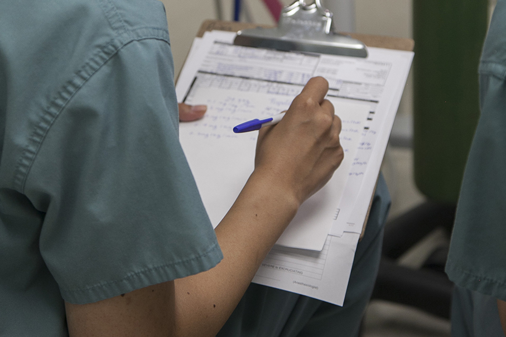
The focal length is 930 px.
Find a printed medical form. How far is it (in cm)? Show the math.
Pixel: (268, 96)
Endpoints: (234, 33), (342, 303)
Apparent span = √((342 - 234)² + (303 - 33)²) = 291 px
Actual span ≈ 30.9 cm
Distance from the camera = focal length × actual span / apparent span = 930 × 30.9 / 291 = 98.8 cm
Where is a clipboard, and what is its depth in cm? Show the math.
Pixel: (306, 37)
Endpoints: (205, 20), (411, 49)
Apparent span = √((411 - 205)² + (49 - 20)²) = 208 px
Actual span ≈ 23.9 cm
Distance from the camera = focal length × actual span / apparent span = 930 × 23.9 / 208 = 106.9 cm
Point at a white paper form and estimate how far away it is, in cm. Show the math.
Pixel: (341, 247)
Endpoints: (321, 298), (326, 55)
Apparent span = √((326 - 321)² + (298 - 55)²) = 243 px
Actual span ≈ 23.3 cm
Distance from the camera = focal length × actual span / apparent span = 930 × 23.3 / 243 = 89.2 cm
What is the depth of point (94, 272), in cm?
72.3
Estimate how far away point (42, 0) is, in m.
0.69
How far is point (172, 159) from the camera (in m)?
0.72
